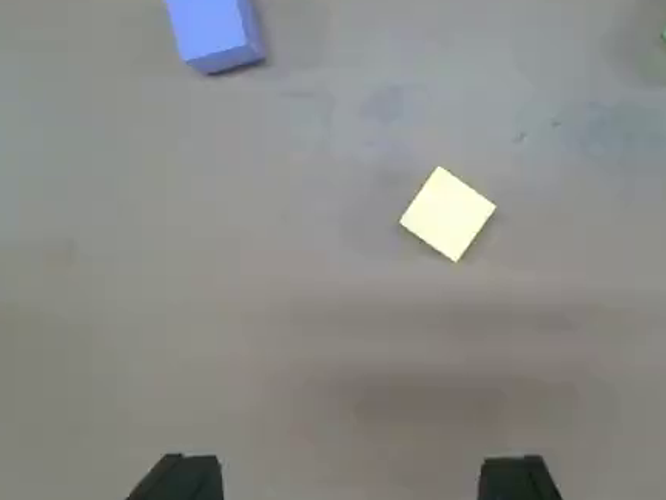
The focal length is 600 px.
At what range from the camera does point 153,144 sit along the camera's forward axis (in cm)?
60.8

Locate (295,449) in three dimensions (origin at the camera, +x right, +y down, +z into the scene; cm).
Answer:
(-3.9, 20.8, 61.7)

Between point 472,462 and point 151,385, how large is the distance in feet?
1.120

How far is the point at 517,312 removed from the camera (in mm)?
567

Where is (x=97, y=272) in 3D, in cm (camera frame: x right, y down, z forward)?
(-23.7, 2.4, 63.0)

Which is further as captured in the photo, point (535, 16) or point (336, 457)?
point (336, 457)

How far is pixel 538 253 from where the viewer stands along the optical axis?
21.99 inches

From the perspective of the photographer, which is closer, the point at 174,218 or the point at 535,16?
the point at 535,16

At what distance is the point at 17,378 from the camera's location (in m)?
0.657

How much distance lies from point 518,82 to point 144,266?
407 mm

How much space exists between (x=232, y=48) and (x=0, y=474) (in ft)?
1.707

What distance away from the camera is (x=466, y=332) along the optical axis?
57.7cm

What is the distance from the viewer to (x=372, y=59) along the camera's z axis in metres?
0.567

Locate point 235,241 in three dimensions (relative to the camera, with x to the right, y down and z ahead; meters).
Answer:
(-0.095, -0.008, 0.605)

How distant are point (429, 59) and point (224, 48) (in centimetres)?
18.4

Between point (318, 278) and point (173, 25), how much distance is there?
0.259 meters

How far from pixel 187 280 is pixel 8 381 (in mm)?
230

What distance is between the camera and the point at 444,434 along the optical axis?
59.1 centimetres

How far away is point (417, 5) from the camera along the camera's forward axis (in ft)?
1.822

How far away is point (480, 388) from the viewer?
0.580m
